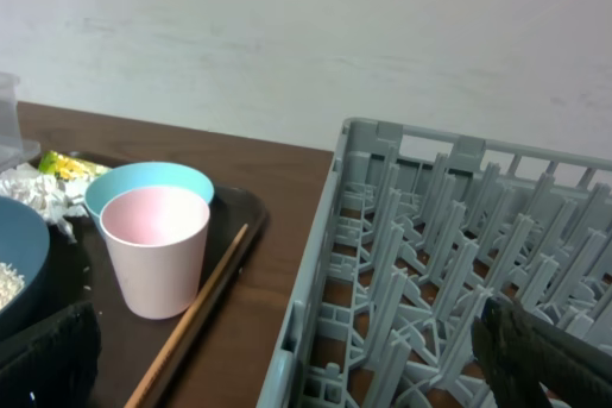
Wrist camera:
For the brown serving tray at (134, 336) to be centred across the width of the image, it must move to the right.
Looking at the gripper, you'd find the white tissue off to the left in this shot.
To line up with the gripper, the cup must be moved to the right in this image.
